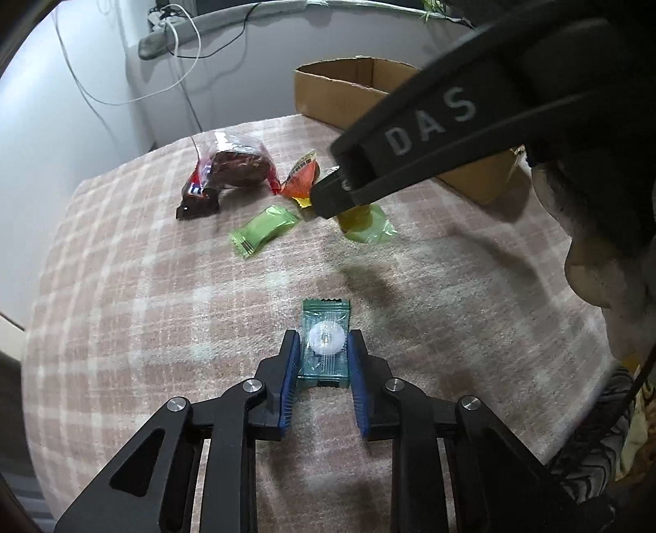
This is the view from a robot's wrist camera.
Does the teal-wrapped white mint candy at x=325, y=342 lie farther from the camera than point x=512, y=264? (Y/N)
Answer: N.
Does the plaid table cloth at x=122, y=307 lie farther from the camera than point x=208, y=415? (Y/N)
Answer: Y.
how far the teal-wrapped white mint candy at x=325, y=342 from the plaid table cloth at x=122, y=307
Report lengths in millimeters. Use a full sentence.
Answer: The estimated distance from the plaid table cloth at x=122, y=307 to the teal-wrapped white mint candy at x=325, y=342 is 141 mm.
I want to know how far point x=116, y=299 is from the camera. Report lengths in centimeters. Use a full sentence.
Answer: Point x=116, y=299 sits 13.6 cm from the camera.
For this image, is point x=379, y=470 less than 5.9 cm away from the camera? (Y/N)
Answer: N.
